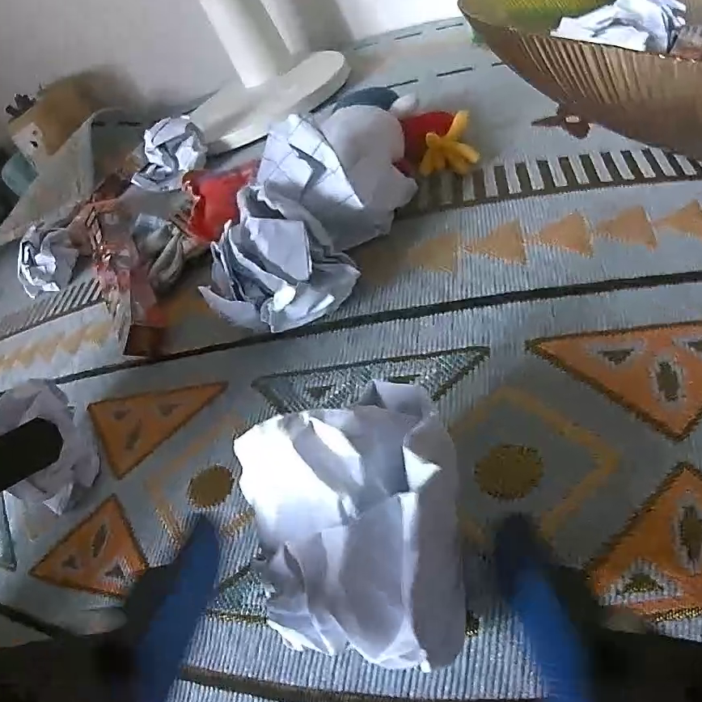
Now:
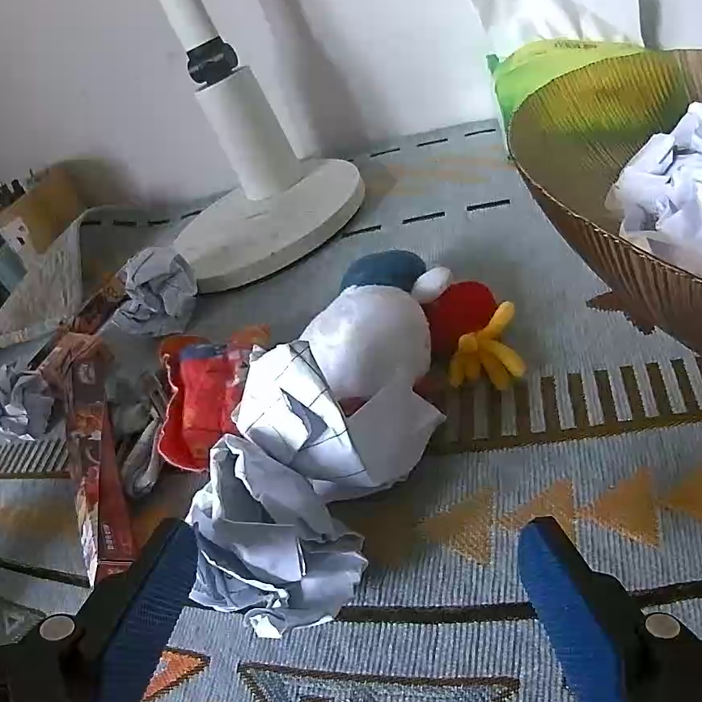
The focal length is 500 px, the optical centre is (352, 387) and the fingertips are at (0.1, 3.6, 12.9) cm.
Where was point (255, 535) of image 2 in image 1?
[272, 232]
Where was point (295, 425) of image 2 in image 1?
[302, 167]
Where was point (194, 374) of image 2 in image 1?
[212, 188]
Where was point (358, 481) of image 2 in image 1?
[350, 206]
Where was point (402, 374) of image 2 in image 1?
[383, 151]
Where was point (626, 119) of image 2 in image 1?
[569, 3]
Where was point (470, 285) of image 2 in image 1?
[436, 114]
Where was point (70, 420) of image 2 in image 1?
[99, 252]
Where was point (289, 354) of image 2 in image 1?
[297, 119]
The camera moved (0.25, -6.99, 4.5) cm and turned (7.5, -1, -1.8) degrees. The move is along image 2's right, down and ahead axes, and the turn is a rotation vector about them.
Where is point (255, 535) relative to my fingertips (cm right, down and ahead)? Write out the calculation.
Match in image 1: (272, 232)
Lens distortion: small
With the camera's turn undone = (272, 232) rotated by (-7.5, 1, 1.8) degrees = (287, 299)
Disparity in y = 299 - 535 = -236 px
Pixels from centre = 299 - 387 = -88 px
Depth = (focal length × move down - pixels from centre × move ahead) / disparity = (500 × (-6.99) - (-88) × 4.5) / (-236) = (-3495 - (-396)) / (-236) = -3099 / (-236) = 13.1 cm
Right of the camera ≈ -2.7 cm
Down from the camera ≈ 4.0 cm
Offset = (right, down, depth) - fingertips = (-2.7, 4.0, 13.1) - (0.1, 3.6, 12.9) = (-2.8, 0.4, 0.2) cm
Between the fingers? maybe
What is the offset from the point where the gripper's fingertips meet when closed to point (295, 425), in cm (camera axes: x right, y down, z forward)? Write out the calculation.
Match in image 1: (302, 167)
Lens distortion: too large to triangulate
Depth by eye ≈ 13.7 cm
Right of the camera = (x - centre x) × depth / focal length = (295 - 352) × 13.7 / 500 = -1.6 cm
Down from the camera = (y - centre y) × depth / focal length = (425 - 387) × 13.7 / 500 = 1.0 cm
Offset = (right, down, depth) - fingertips = (-1.6, 1.0, 13.7) - (0.1, 3.6, 12.9) = (-1.7, -2.6, 0.8) cm
Between the fingers? no
